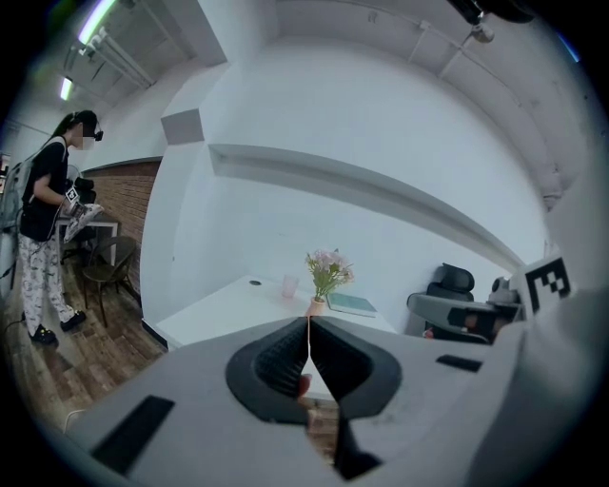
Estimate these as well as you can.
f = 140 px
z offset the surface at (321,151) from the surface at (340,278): 22 cm
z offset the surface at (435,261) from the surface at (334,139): 14 cm
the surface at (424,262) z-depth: 79 cm
